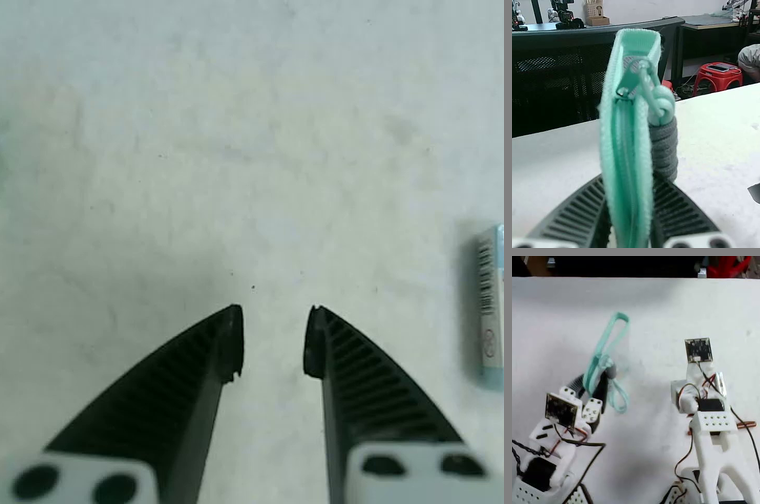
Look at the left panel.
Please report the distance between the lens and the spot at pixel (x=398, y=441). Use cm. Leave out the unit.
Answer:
8.4
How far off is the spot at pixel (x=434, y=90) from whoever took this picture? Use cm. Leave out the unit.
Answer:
19.3
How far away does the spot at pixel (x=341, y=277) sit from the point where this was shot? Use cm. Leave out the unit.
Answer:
18.0
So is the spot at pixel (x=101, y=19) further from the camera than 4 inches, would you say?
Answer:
yes
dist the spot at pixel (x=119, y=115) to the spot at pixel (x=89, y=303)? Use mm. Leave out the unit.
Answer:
76
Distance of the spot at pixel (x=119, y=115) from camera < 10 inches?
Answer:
yes
